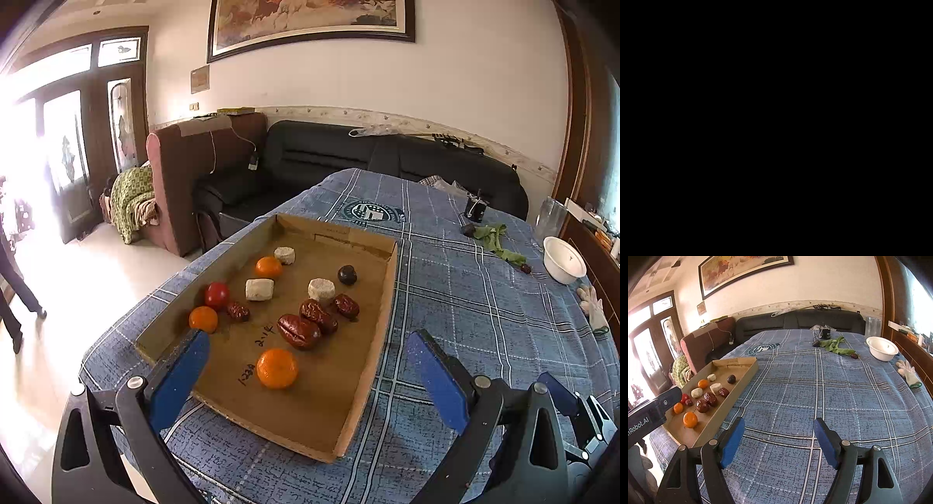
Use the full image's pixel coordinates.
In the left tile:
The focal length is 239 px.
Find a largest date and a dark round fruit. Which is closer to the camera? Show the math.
Largest date: at (298, 331), depth ≈ 21.6 cm
Dark round fruit: at (347, 274), depth ≈ 30.5 cm
Comparison: 21.6 < 30.5
Closer to the camera: largest date
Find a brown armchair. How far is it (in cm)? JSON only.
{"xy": [193, 170], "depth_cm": 131.7}
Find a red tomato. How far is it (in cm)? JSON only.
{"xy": [216, 294], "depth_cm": 25.3}
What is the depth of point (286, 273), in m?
0.322
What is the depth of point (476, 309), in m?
0.279
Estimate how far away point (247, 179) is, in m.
1.470
